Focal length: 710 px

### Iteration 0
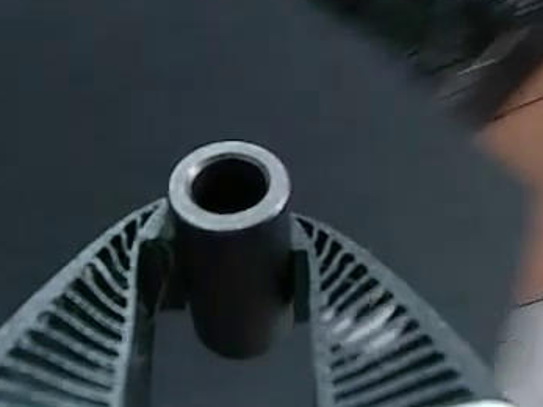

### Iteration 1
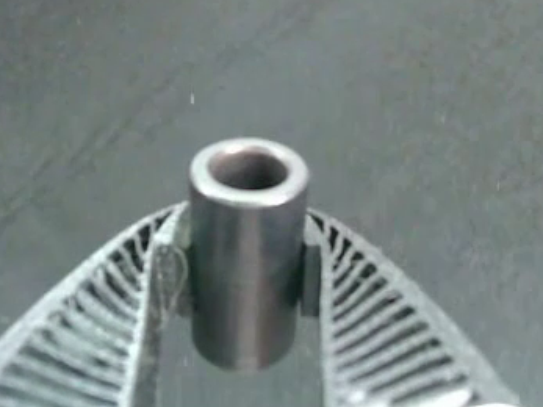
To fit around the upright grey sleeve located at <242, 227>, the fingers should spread 19mm.
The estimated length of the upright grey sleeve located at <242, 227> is 41mm.
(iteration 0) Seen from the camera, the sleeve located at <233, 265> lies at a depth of 115mm.
